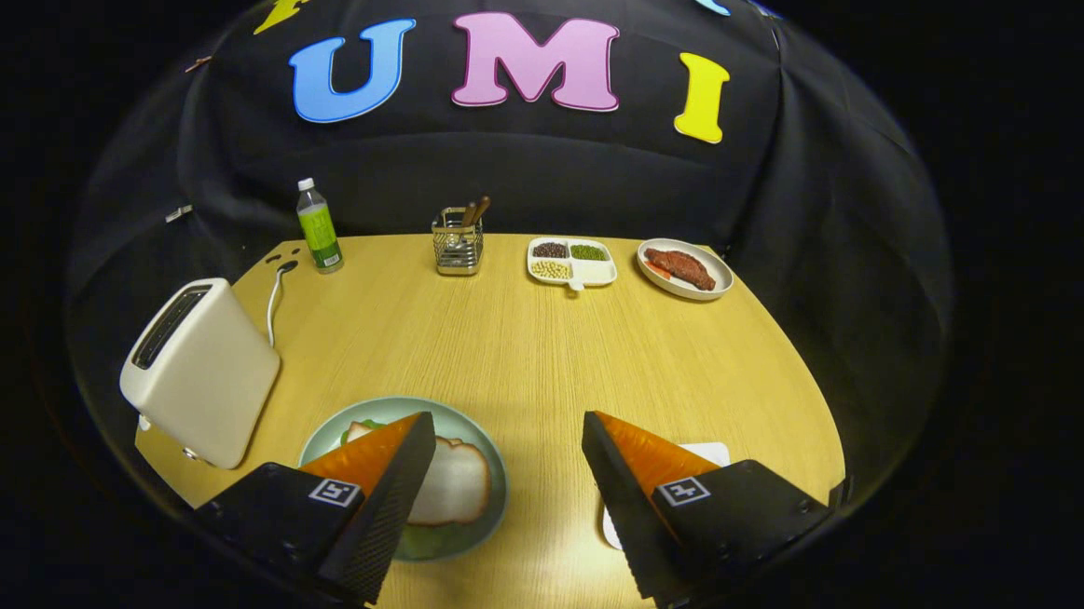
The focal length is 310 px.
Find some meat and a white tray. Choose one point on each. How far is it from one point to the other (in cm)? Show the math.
Meat: pixel (675, 262), depth ≈ 51.3 cm
White tray: pixel (596, 273), depth ≈ 50.9 cm
Difference across the image ≈ 16.4 cm
Depth difference = 51.3 − 50.9 = 0.4 cm
Total distance = √(difference across the image² + depth difference²) = √(16.4² + 0.4²) = 16.4 cm
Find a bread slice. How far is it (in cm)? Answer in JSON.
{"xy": [438, 499], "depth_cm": 18.8}
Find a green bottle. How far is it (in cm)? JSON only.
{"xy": [309, 208], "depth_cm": 45.0}
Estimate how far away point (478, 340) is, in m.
0.40
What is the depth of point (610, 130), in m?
0.54
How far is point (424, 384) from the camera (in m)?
0.33
